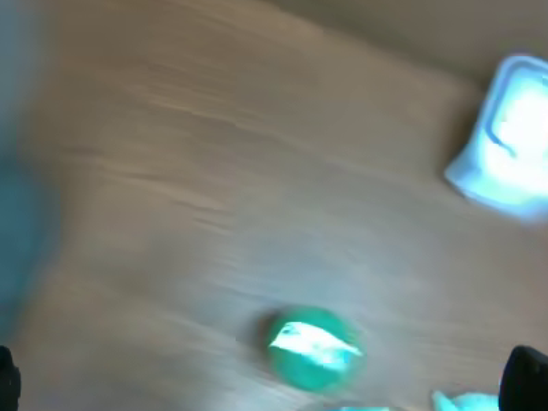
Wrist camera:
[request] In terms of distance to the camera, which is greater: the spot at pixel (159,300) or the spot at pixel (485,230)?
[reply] The spot at pixel (485,230) is deeper.
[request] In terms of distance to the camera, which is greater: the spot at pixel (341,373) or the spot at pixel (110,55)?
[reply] The spot at pixel (110,55) is deeper.
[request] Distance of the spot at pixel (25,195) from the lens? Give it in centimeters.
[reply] The depth is 41.7 cm.
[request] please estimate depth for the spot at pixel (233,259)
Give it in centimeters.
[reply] 44.2 cm or so.
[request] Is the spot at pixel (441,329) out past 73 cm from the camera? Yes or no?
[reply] No
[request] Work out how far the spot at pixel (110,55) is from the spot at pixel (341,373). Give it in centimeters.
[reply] 40.3 cm
